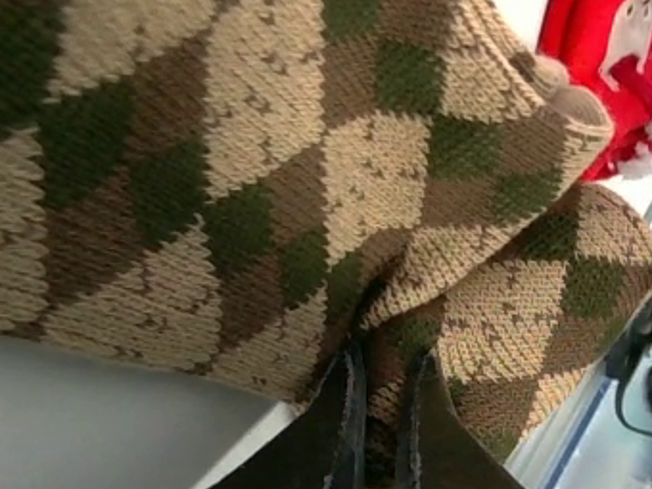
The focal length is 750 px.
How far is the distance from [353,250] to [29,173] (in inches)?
2.43

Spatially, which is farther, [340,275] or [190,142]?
[340,275]

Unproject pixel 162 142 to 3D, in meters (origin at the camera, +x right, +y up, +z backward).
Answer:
(-0.020, 0.012, -0.096)

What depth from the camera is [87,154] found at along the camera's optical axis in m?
0.089

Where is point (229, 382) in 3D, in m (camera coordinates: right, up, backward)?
(-0.016, -0.023, -0.128)

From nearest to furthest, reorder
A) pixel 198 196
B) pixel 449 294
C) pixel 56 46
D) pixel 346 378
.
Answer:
pixel 56 46, pixel 198 196, pixel 346 378, pixel 449 294

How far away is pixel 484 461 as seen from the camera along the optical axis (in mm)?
89

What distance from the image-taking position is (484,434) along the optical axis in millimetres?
151

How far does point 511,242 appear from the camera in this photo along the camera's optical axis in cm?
15.0

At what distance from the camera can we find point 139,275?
0.103 m

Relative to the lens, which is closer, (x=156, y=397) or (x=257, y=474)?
(x=257, y=474)

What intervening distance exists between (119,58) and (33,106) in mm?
11

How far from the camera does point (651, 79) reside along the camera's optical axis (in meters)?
0.228

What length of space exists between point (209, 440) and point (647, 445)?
23.24 inches

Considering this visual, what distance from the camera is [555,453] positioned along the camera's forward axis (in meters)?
0.339

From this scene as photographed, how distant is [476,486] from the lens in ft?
0.263

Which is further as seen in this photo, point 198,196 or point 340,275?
point 340,275

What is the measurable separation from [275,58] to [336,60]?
0.49 inches

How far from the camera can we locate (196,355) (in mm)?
119

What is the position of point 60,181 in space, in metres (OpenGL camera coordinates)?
(-0.029, 0.007, -0.088)

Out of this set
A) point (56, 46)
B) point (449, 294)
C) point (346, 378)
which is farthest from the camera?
point (449, 294)

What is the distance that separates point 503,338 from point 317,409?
0.175 ft
